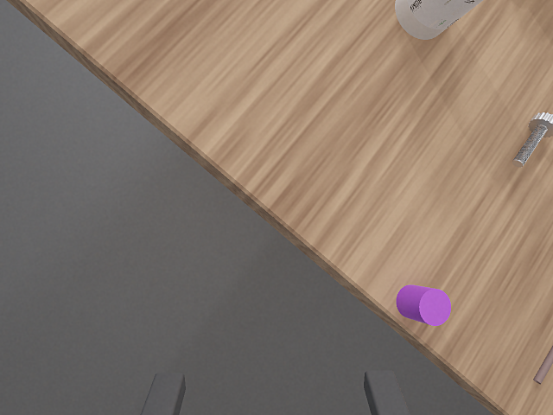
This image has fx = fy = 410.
1. Tell me how far into the scene the cylinder at pixel [423, 304] sits, measured from the camera. Answer in cm.
25.0 cm
2. Does the bolt at pixel [538, 130] or the spot at [243, 131] sit farther from the camera?
the bolt at pixel [538, 130]
3. The spot at [107, 354] is how far from the camera, in cm?
79.7 cm
